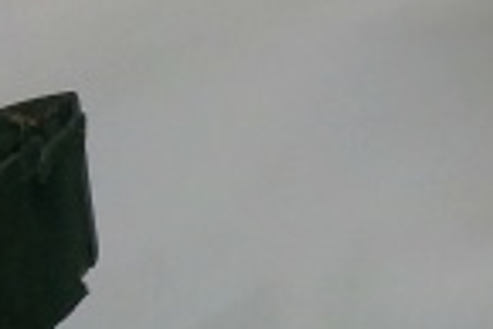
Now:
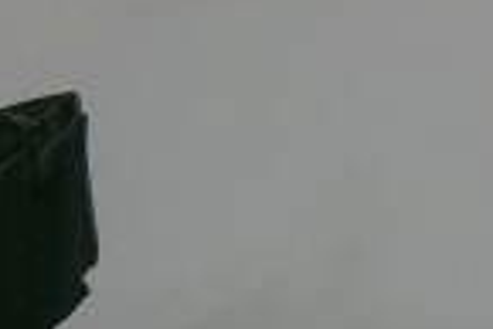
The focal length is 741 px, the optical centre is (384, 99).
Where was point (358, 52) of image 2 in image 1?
[270, 167]
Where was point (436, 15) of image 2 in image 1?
[351, 117]
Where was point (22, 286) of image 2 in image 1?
on the gripper
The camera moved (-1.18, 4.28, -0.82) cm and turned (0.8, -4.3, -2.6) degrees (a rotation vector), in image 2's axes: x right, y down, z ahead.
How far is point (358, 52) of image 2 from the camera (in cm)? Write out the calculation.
Same point in image 1: (270, 167)
Lens distortion: small
With the camera's turn undone = (270, 167) rotated by (-0.8, 4.3, 2.6) degrees = (323, 173)
Disparity in y = 173 - 52 = 121 px
Pixels from centre = 173 - 99 = 74 px
Depth = (focal length · move down - pixels from centre · move ahead) / disparity = (741 · 4.28 - 74 · (-0.82)) / 121 = (3171.48 - (-60.68)) / 121 = 3232.16 / 121 = 26.7 cm
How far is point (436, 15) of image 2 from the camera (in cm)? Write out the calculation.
Same point in image 1: (351, 117)
Lens distortion: small
With the camera's turn undone = (351, 117) rotated by (-0.8, 4.3, 2.6) degrees = (406, 127)
Disparity in y = 127 - 15 = 112 px
Pixels from centre = 127 - 99 = 28 px
Depth = (focal length · move down - pixels from centre · move ahead) / disparity = (741 · 4.28 - 28 · (-0.82)) / 112 = (3171.48 - (-22.96)) / 112 = 3194.44 / 112 = 28.5 cm
